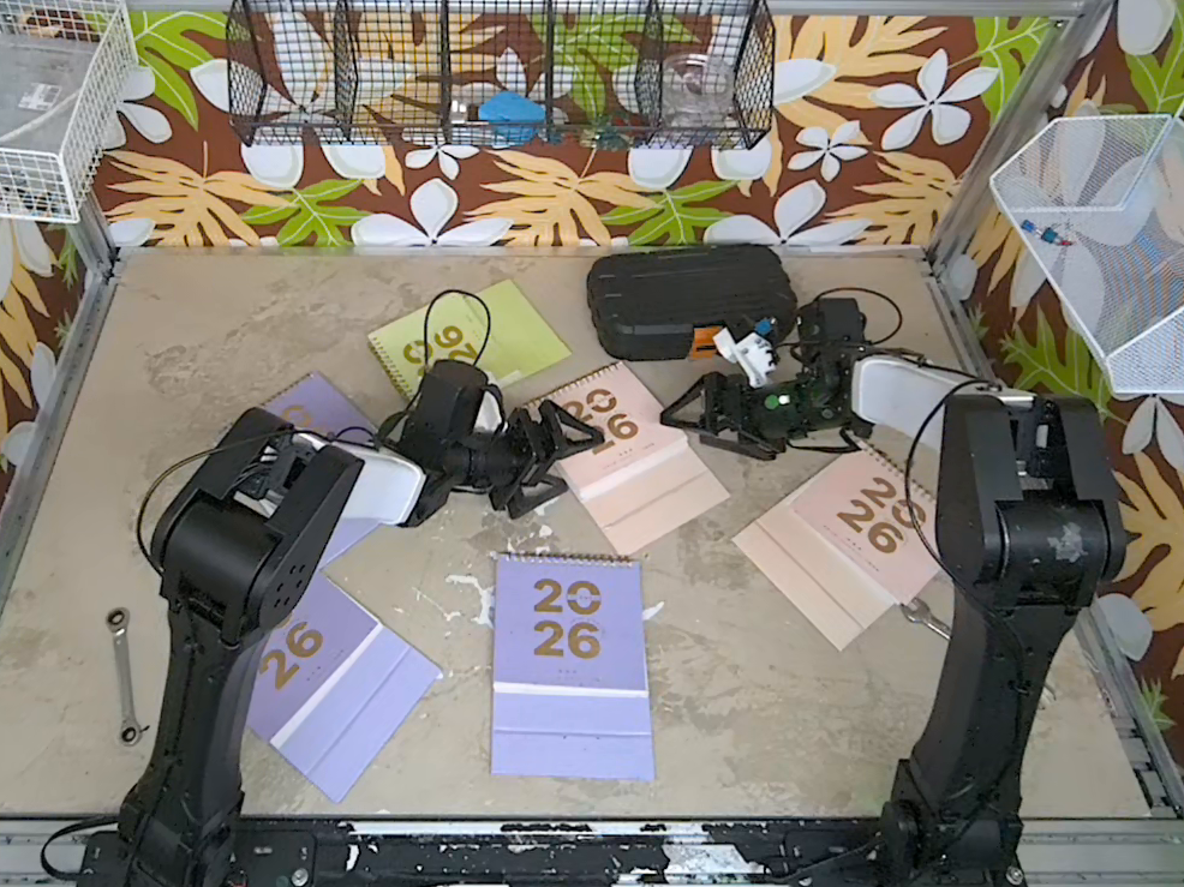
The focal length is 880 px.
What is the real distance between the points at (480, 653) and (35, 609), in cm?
46.4
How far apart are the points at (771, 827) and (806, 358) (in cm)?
43.9
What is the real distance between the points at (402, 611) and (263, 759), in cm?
18.7
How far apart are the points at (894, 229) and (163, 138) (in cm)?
101.2
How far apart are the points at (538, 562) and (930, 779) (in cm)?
39.9
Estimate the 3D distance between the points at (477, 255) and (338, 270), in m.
0.197
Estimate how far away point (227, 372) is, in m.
1.106
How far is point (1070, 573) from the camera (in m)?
0.562
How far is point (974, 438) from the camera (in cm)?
58.1
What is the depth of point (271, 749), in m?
0.821
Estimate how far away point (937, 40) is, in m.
1.018
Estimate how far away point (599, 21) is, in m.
0.961
